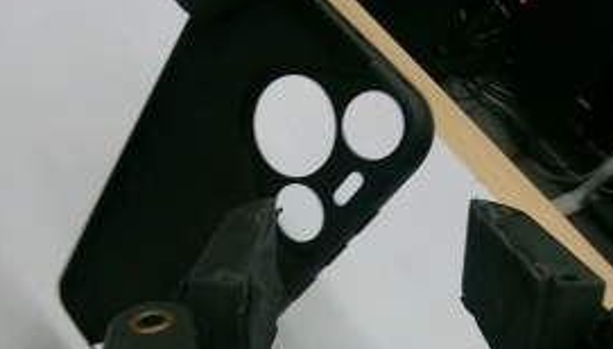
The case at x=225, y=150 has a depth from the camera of 15.0cm.
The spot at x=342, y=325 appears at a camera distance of 27.8cm.
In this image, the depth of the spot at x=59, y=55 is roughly 34.5cm.
